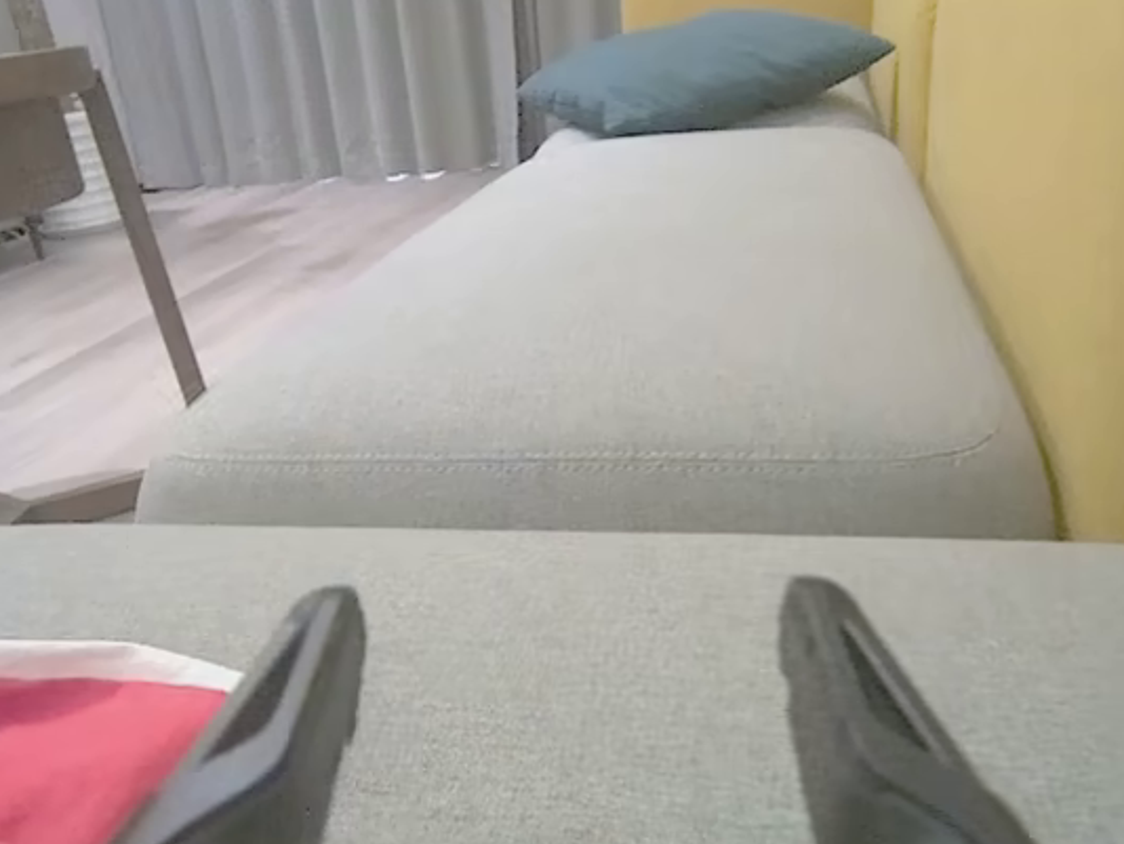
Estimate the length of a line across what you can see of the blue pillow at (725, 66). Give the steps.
Physical size ≈ 51.5 cm
Opposite edges: (545, 112), (865, 32)
Apparent size = √((865 - 545)² + (112 - 32)²) = 330 px
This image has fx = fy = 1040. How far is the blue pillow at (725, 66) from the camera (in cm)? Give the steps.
Distance = focal length × physical size / apparent size = 1040 × 51.5 / 330 = 162.3 cm
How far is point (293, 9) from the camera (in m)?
3.610
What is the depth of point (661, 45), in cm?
167.7
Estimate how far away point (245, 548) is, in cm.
43.2
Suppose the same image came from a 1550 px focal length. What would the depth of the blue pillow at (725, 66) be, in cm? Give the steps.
Distance = focal length × physical size / apparent size = 1550 × 51.5 / 330 = 241.9 cm
